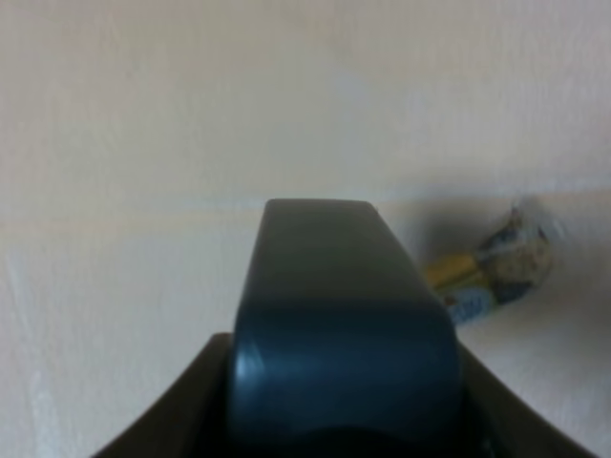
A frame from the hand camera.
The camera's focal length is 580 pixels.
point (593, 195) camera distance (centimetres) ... 29.6
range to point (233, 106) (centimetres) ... 30.1
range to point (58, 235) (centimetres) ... 31.3
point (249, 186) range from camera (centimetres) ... 30.5
